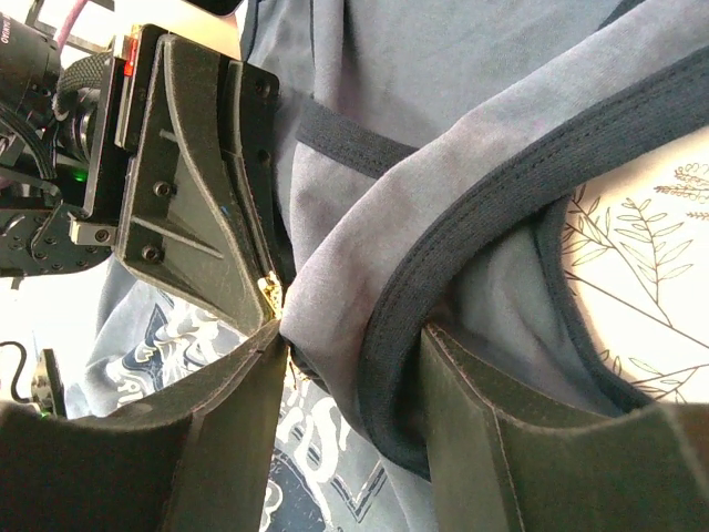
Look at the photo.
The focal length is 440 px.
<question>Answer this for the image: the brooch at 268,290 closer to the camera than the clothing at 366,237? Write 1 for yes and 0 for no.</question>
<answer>0</answer>
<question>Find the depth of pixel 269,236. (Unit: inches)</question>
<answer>6.9 in.</answer>
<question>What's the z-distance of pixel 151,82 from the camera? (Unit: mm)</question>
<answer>169 mm.</answer>
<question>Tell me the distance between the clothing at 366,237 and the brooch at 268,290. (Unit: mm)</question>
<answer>48 mm.</answer>
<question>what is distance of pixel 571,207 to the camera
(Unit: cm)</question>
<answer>13.2 cm.</answer>
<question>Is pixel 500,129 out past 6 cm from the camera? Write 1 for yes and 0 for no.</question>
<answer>1</answer>
